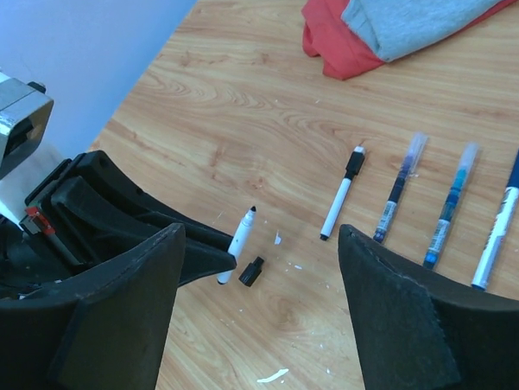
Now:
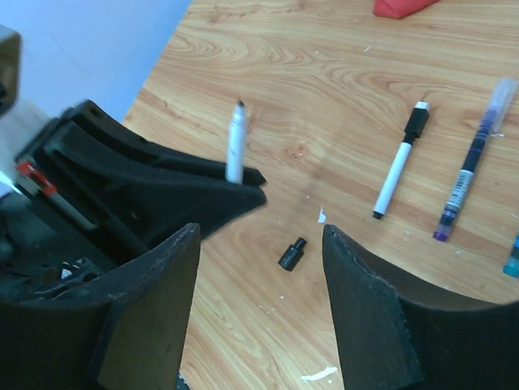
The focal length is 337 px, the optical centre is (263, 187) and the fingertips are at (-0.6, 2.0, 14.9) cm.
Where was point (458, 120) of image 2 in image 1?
[386, 163]
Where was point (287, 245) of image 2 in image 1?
[247, 264]
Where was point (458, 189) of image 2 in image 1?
[385, 216]
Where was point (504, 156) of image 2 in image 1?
[418, 192]
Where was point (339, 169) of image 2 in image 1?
[293, 198]
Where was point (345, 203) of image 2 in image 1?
[298, 227]
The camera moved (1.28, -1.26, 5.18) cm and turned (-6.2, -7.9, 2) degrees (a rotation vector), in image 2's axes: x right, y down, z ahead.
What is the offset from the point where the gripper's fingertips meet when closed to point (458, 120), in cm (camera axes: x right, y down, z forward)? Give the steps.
Match in image 1: (386, 163)
Lens distortion: small, but the parallax is too slight for a reliable depth
Depth by eye ≈ 28.3 cm
Right of the camera ≈ 16.6 cm
Down from the camera ≈ -5.6 cm
From the fingertips = (right, down, depth) − fingertips = (16.6, -5.6, 28.3) − (-0.6, 2.0, 14.9) = (17.2, -7.6, 13.4) cm
Between the fingers? no
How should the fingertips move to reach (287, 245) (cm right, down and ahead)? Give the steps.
Match in image 1: (247, 264)
Lens distortion: small
With the camera's turn undone = (247, 264) rotated by (6.2, 7.9, -2) degrees = (295, 226)
Shift in y = 226 − 245 = -19 px
Pixels from centre = 226 − 187 = 39 px
Depth = (focal length × move down − pixels from centre × move ahead) ÷ shift = (337 × (-1.26) − 39 × 5.18) ÷ (-19) = (-424.62 − 202.02) ÷ (-19) = -626.64 ÷ (-19) = 33.0 cm
Right of the camera = (x − centre x) × depth ÷ focal length = (287 − 263) × 33.0 ÷ 337 = 2.4 cm
Down from the camera = (y − centre y) × depth ÷ focal length = (245 − 187) × 33.0 ÷ 337 = 5.7 cm
From the fingertips = (right, down, depth) − fingertips = (2.4, 5.7, 33.0) − (-0.6, 2.0, 14.9) = (3.0, 3.7, 18.1) cm
Between the fingers? no
